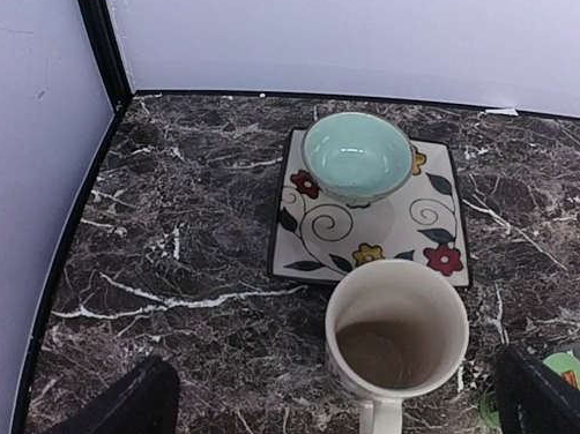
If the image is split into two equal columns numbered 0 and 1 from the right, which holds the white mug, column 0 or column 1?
column 0
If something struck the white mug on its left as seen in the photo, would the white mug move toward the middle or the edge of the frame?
the edge
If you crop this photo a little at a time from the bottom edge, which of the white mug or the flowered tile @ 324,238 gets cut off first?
the white mug
